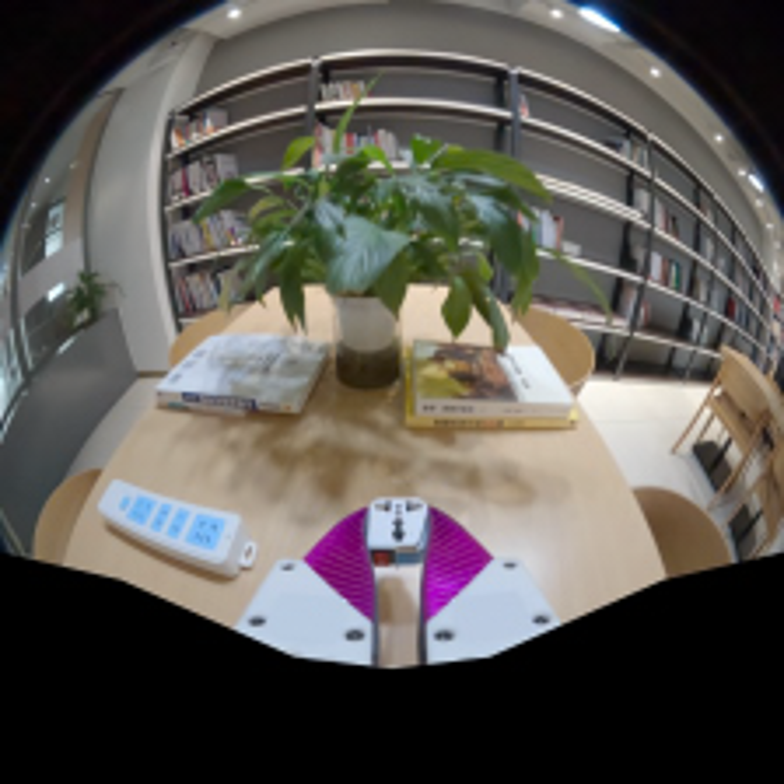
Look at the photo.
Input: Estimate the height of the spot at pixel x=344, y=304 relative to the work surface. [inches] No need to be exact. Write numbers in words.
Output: five inches
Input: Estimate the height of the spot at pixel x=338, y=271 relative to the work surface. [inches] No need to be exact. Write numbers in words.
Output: eight inches
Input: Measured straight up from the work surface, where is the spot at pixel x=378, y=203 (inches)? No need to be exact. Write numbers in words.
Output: ten inches
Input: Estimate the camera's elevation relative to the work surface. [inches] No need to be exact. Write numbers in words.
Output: ten inches
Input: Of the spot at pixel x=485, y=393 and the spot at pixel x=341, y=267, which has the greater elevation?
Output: the spot at pixel x=341, y=267
